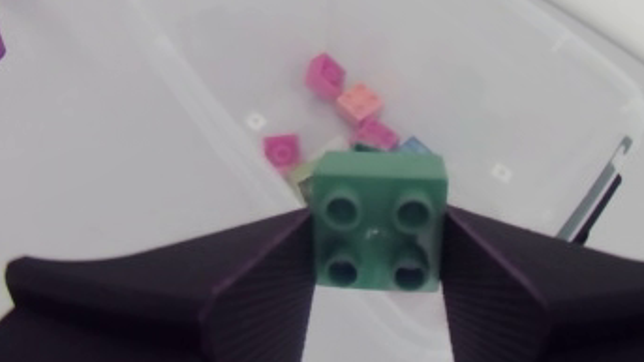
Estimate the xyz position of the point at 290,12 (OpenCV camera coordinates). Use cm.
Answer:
(-2.9, -14.1, 34.0)

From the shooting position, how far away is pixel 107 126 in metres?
0.406

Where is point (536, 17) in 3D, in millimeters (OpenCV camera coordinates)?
(126, -94, 216)

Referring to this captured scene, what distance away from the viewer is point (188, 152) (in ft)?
1.274

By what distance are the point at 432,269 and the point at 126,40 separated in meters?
0.485

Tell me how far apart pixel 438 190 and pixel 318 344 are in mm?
252

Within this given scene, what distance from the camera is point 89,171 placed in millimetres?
384

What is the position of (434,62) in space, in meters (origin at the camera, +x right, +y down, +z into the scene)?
(0.084, -0.088, 0.304)

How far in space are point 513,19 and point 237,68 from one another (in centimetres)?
22.8

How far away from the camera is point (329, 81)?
38.6cm

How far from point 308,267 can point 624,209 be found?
0.375 metres

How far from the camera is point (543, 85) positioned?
237 mm

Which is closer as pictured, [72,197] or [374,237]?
[374,237]

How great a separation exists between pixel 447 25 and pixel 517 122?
85 mm

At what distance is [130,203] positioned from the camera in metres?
0.368

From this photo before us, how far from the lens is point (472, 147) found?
333mm

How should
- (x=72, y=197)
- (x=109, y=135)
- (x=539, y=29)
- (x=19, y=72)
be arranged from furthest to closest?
1. (x=19, y=72)
2. (x=109, y=135)
3. (x=72, y=197)
4. (x=539, y=29)

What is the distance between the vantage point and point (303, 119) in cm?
39.8

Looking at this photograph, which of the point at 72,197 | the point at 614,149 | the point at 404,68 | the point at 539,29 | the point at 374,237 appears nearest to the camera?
the point at 374,237

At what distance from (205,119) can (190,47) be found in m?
0.130

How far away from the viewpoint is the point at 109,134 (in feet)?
1.319

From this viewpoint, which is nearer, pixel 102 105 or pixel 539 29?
pixel 539 29

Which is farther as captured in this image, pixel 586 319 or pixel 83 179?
pixel 83 179
